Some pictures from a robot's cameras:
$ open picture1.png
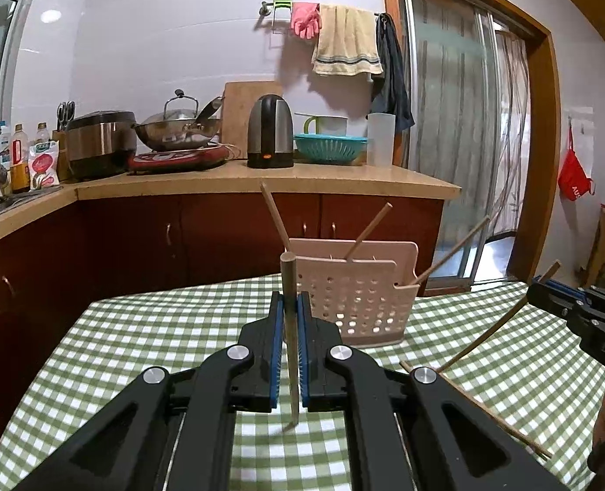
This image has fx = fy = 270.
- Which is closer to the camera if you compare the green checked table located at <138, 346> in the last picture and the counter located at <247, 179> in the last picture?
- The green checked table
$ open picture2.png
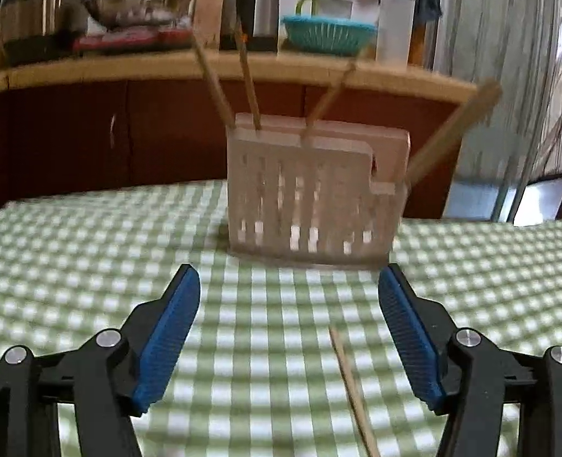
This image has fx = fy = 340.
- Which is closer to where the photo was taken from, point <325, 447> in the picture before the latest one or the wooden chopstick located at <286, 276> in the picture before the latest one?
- The wooden chopstick located at <286, 276> in the picture before the latest one
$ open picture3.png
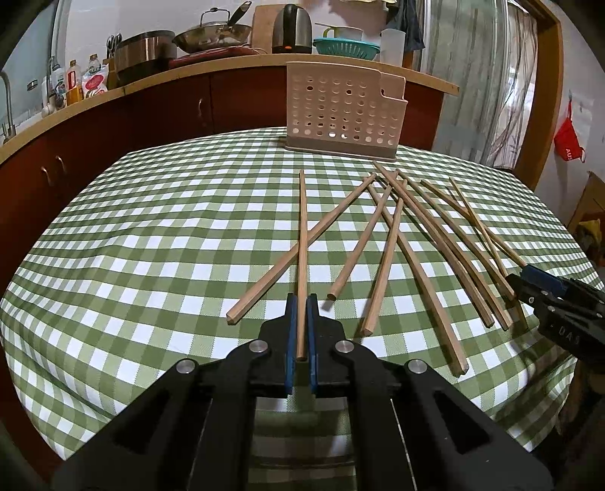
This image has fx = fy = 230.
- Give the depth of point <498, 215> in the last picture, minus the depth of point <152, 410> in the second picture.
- 3.7 cm
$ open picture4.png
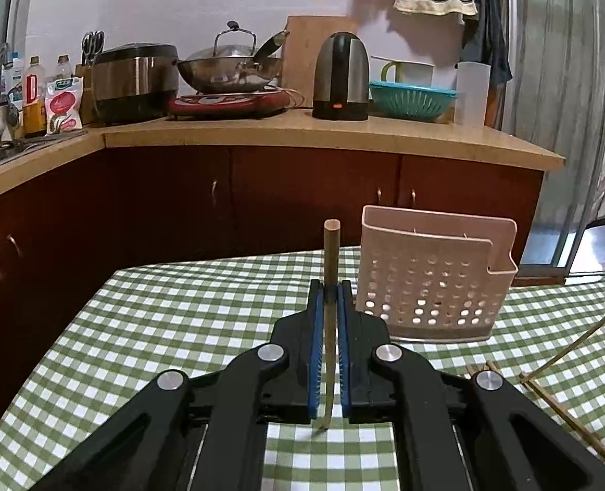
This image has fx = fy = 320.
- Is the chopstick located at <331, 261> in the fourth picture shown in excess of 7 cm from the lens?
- Yes
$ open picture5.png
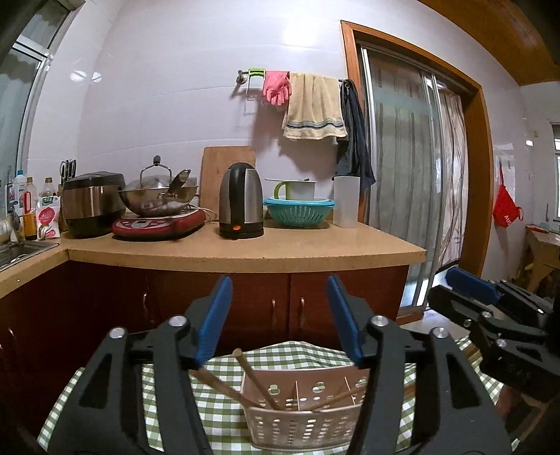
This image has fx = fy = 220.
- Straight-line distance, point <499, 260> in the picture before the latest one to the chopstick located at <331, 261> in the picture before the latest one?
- Approximately 31.9 cm
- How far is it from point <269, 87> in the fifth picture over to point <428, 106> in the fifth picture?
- Approximately 126.4 cm
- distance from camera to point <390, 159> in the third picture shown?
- Approximately 33.9 cm
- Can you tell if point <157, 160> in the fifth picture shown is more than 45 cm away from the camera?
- Yes
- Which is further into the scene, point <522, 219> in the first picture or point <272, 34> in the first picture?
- Point <522, 219> in the first picture
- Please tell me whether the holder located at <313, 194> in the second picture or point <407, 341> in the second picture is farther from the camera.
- The holder located at <313, 194> in the second picture
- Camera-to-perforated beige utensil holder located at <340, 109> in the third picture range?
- Approximately 29.5 cm
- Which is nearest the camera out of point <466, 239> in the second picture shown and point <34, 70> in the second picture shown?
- Point <466, 239> in the second picture shown
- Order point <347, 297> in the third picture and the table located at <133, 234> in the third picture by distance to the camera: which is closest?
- Point <347, 297> in the third picture
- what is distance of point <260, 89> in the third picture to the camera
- Approximately 56.8 cm
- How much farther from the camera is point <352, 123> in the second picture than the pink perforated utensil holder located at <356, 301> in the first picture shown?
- 30.9 cm
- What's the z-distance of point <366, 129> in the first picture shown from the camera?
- Approximately 112.6 cm
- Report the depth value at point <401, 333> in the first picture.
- Approximately 37.6 cm
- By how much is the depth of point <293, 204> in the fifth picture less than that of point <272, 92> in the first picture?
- 24.9 cm
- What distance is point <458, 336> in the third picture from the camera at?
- Approximately 12.4 cm
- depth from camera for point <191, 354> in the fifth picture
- Approximately 6.4 cm
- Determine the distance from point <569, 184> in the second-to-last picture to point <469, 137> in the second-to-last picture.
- Approximately 122.7 cm
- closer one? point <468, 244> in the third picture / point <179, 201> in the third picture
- Point <468, 244> in the third picture
